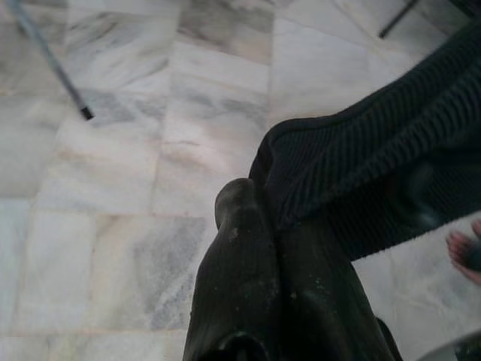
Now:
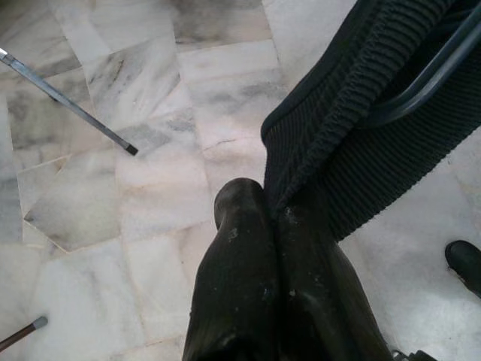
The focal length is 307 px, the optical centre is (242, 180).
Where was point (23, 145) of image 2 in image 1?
out of view
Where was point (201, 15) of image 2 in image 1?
[212, 16]
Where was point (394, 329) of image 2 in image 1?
out of view
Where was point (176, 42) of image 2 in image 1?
[178, 30]
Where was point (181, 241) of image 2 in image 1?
[102, 227]
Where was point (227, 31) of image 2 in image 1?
[230, 41]
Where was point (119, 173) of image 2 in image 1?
[62, 132]
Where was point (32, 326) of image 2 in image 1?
out of view
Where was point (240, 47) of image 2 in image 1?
[237, 60]
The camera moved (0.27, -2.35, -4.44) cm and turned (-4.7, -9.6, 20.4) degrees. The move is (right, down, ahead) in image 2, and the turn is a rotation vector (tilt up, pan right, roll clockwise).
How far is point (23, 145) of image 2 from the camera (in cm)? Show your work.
Match in image 1: out of view, so can't triangulate
Depth by eye ~ 96.1 cm
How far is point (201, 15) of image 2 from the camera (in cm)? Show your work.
Match in image 1: (212, 16)
Lens distortion: small
Corrected for the turn = (212, 16) rotated by (4.7, 9.6, -20.4) degrees = (201, -1)
Parallax in y = -1 - 15 = -16 px
Pixels from centre = -1 - 180 = -181 px
Depth = (focal length * move down - pixels from centre * move ahead) / parallax = (307 * (-2.35) - (-181) * (-4.44)) / (-16) = (-721.45 - 803.64) / (-16) = -1525.09 / (-16) = 95.3 cm
